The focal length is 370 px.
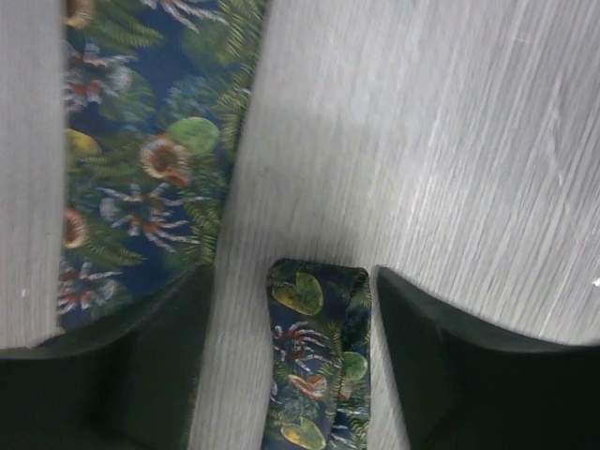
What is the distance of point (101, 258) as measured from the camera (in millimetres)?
169

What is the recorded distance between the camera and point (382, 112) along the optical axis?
6.20 inches

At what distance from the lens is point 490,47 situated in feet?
0.50

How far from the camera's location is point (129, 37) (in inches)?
5.70

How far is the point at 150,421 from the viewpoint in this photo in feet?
0.27

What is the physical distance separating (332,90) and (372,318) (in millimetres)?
107

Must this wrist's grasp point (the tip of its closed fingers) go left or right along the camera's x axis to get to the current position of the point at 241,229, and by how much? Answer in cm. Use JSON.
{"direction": "left", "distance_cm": 2.4}

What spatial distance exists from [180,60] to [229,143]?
0.124ft

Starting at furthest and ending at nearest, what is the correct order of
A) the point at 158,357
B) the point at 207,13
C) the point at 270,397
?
the point at 270,397 > the point at 207,13 > the point at 158,357

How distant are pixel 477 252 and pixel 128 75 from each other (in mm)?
174

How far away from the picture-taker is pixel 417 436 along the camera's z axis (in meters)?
0.09

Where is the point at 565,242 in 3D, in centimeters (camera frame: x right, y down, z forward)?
(12.9, 0.7, 17.7)

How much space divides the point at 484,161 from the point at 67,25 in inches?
7.18

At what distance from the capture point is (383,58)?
152 millimetres

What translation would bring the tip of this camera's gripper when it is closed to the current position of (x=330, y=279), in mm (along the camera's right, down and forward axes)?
(16, 5, 10)

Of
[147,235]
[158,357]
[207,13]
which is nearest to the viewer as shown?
[158,357]

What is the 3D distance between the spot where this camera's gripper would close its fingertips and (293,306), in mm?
20

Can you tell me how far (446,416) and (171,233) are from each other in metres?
0.13

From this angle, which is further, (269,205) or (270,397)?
(270,397)

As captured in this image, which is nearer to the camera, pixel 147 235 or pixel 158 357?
pixel 158 357

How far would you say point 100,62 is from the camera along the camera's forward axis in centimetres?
14.7

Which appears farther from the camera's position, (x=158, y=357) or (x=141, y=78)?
(x=141, y=78)

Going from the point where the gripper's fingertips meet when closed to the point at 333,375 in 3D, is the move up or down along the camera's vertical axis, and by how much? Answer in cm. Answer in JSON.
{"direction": "down", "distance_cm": 5.0}

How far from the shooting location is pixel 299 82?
0.501 ft

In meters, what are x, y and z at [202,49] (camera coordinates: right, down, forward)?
(-0.039, -0.072, 0.147)

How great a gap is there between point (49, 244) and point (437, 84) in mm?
186

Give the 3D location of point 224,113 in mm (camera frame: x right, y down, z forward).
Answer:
(-32, -48, 154)
